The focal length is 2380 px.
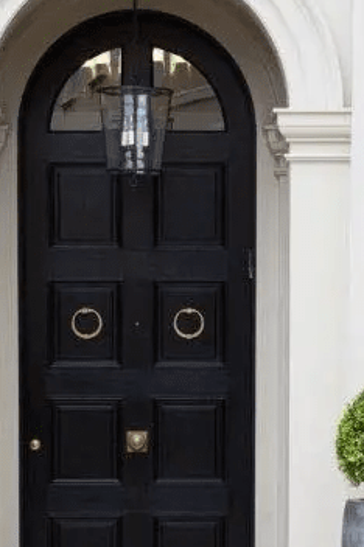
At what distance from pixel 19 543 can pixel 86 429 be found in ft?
2.25

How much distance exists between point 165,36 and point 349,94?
1.52 metres

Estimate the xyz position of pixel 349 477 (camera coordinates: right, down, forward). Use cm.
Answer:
(75, 92, 1083)

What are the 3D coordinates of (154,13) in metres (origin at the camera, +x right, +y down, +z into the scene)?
(-0.14, -1.38, 12.58)

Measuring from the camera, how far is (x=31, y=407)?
12527 millimetres

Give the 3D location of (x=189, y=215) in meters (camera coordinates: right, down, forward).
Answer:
(0.04, -0.31, 12.53)

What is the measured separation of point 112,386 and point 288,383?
123 cm

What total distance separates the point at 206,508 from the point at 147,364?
82cm

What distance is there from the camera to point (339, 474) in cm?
1144

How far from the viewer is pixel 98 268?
12502 millimetres

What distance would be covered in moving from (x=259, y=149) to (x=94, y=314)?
122 cm

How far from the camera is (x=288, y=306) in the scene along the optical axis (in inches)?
465

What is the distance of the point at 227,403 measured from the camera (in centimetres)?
1255

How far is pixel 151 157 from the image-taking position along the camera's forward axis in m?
11.8

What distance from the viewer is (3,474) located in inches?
492

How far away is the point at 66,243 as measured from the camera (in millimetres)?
12516

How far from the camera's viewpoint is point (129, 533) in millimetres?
12576

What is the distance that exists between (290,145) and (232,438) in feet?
6.16
